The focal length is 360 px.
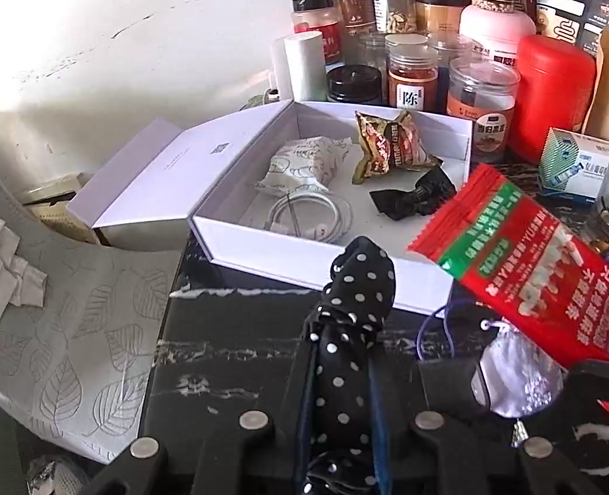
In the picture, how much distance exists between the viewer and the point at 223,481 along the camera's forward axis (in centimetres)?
6.0

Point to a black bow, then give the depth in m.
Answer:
(415, 196), 0.357 m

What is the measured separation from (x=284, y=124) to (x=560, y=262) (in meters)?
0.39

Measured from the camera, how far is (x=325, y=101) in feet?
1.43

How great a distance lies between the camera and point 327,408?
10.2 centimetres

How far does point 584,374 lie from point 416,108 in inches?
15.73

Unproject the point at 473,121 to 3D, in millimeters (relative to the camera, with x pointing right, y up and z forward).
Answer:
(196, 150, 371)

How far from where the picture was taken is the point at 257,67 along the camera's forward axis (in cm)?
58.0

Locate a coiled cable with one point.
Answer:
(311,218)

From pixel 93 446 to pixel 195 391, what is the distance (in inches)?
18.74

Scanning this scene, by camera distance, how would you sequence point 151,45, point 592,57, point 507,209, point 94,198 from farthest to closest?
1. point 151,45
2. point 94,198
3. point 592,57
4. point 507,209

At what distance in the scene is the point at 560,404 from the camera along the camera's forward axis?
20.5 centimetres

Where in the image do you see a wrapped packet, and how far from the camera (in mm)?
(305,162), 369 mm

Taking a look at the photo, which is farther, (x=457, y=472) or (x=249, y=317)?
(x=249, y=317)

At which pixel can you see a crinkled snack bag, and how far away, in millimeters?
(390, 142), 366 millimeters

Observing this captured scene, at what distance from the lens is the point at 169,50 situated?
0.55 meters

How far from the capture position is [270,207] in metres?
0.39

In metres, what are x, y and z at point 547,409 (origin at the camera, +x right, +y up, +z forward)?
(0.181, -0.124, 0.206)

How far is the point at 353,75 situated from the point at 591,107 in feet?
1.04

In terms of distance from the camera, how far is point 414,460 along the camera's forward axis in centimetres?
6.9

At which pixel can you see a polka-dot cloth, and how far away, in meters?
[352,339], 0.114 meters

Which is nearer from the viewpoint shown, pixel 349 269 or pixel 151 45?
pixel 349 269

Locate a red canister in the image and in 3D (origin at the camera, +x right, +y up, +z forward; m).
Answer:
[557, 92], at (0.286, 0.183, 0.310)
